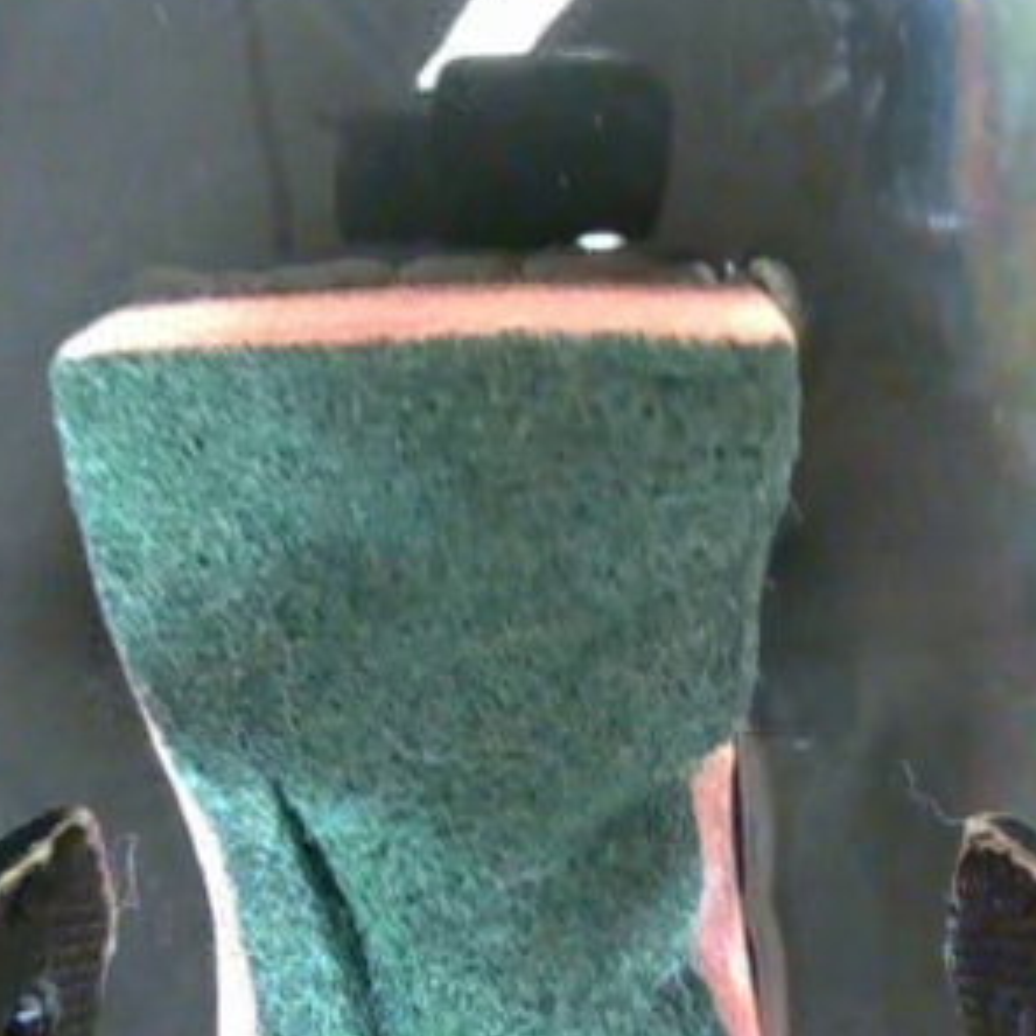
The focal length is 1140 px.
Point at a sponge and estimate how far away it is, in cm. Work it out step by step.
Pixel: (435, 642)
Endpoints: (127, 675), (754, 675)
Size in pixels = 754 - 127 = 627 px
Actual size ≈ 4.9 cm
Depth = focal length * actual size / size in pixels = 1140 * 4.9 / 627 = 8.9 cm
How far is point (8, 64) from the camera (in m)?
0.101
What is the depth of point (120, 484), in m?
0.084
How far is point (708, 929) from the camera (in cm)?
9.4
